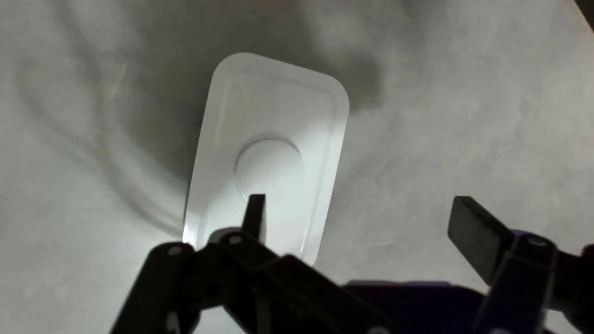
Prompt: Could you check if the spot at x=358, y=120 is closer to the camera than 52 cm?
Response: Yes

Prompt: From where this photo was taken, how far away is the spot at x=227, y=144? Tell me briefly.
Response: Maybe 24.3 cm.

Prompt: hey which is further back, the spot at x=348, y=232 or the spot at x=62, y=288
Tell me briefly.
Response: The spot at x=348, y=232 lies farther out.

